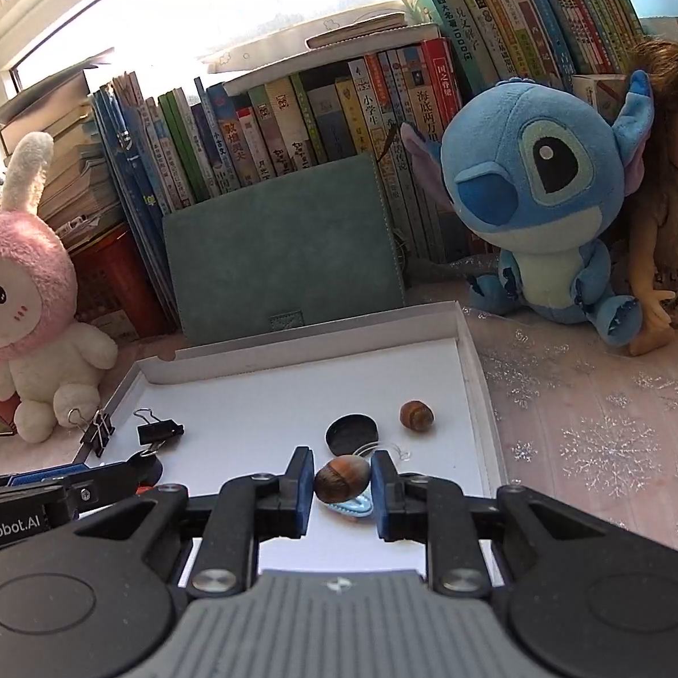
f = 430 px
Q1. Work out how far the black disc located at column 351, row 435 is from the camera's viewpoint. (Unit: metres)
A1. 0.27 metres

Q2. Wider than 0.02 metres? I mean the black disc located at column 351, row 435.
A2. yep

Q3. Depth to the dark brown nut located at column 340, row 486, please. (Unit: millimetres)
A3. 137 millimetres

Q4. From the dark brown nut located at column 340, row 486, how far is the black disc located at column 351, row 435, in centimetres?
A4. 13 centimetres

